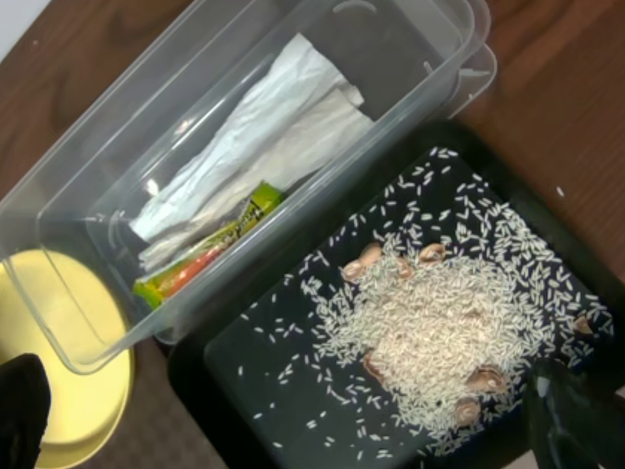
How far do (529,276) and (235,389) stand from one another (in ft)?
0.742

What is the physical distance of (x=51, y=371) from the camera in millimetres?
415

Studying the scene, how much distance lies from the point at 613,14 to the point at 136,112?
325 mm

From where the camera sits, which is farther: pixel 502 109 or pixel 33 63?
pixel 33 63

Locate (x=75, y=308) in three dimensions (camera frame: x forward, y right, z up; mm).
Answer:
(325, -165, -52)

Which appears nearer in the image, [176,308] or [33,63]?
[176,308]

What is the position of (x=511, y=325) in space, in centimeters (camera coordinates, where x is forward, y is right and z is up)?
(32.7, 13.0, -5.9)

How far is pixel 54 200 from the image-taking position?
33.3cm

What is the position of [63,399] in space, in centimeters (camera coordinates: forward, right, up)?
(41.2, -21.9, -14.5)

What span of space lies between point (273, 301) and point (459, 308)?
133 millimetres

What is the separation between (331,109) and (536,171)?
0.464 ft

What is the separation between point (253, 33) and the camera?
35.9 cm

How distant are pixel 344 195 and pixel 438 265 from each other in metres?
0.081

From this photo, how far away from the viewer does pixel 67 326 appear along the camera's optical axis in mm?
307

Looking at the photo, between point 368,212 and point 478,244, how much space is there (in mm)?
77

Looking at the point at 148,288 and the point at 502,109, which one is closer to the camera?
the point at 502,109

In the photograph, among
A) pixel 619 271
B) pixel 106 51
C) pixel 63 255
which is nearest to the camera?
pixel 619 271

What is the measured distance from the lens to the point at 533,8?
1.072ft

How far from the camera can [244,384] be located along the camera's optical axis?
1.220 ft

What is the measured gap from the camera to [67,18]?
0.420 metres

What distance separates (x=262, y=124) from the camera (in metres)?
0.354

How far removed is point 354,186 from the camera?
1.153 ft

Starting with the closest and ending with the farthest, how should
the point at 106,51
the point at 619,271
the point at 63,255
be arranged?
1. the point at 619,271
2. the point at 63,255
3. the point at 106,51
